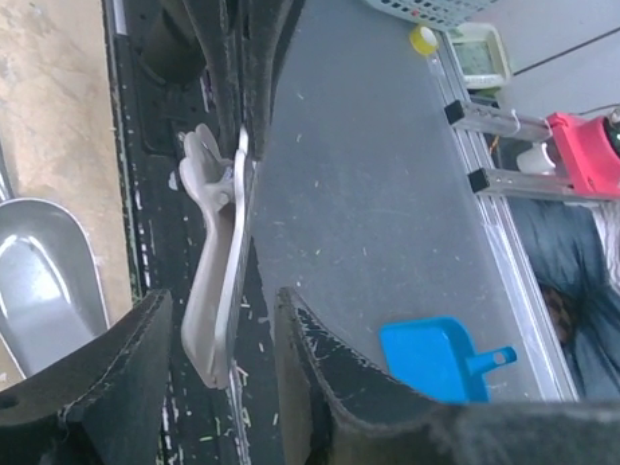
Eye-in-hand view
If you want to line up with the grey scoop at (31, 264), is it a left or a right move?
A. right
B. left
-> B
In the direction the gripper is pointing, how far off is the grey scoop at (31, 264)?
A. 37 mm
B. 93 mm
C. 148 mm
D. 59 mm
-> C
